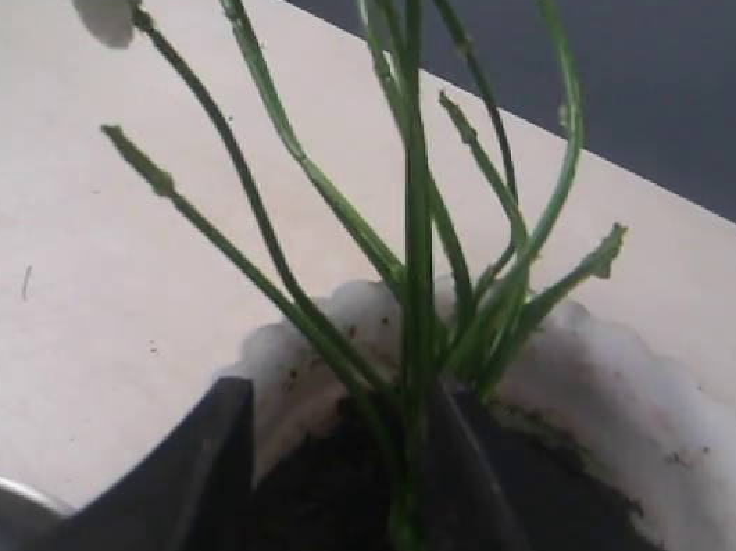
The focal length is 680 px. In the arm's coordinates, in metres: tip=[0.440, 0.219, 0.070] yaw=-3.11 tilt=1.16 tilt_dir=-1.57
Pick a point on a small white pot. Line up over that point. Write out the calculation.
Small white pot: at (624, 383)
Spot straight below the gripper: (318, 546)
Error right in the image ≈ 0.072 m
Error up in the image ≈ 0.034 m
Image right, in the arm's axes = (cos(yaw), sin(yaw)) = (cos(-3.11), sin(-3.11)) = (-1.000, -0.032)
Image up, in the arm's axes = (-sin(yaw), cos(yaw)) = (0.032, -1.000)
Move = error right · image right + error up · image up = 0.072 · (-1.000, -0.032) + 0.034 · (0.032, -1.000) = (-0.071, -0.036) m
Goal = tip + move = (0.440, 0.219) + (-0.071, -0.036) = (0.369, 0.183) m
Length of the move = √((-0.071)² + (-0.036)²) = 0.080 m
Already lined up (within 0.02 m)? 0.080 ≥ 0.02, so no
